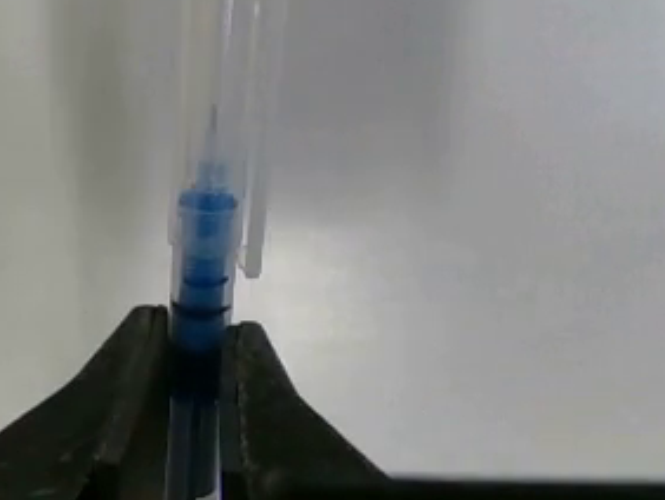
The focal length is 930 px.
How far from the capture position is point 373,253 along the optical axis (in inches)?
7.98

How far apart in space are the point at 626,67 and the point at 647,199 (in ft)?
0.10

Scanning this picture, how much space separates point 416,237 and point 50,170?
7.9 centimetres

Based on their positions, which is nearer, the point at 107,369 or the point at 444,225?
the point at 107,369

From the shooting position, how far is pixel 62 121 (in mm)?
187

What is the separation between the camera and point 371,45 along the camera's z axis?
0.19 meters

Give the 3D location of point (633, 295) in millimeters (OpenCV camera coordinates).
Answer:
(65, 10, 211)

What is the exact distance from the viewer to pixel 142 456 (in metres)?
0.09

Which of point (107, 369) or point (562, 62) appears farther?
point (562, 62)

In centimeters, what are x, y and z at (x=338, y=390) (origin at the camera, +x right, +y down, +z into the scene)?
(0.1, 3.2, 21.5)

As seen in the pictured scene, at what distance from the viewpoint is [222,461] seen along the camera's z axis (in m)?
0.09

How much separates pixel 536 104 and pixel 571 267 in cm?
3.8

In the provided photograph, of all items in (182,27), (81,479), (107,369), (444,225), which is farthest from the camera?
(444,225)

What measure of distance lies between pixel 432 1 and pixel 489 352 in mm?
79

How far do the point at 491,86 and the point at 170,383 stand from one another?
0.10 metres

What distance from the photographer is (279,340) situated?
209 millimetres

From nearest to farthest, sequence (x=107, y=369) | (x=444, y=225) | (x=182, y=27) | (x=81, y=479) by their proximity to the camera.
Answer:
(x=81, y=479)
(x=107, y=369)
(x=182, y=27)
(x=444, y=225)

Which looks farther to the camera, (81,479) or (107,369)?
(107,369)

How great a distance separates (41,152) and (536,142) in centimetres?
10.3

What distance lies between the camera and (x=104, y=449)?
0.09m

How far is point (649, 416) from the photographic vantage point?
223 millimetres

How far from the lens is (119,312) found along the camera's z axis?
204mm

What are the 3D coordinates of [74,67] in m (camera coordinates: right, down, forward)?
(-0.052, -0.037, 0.183)
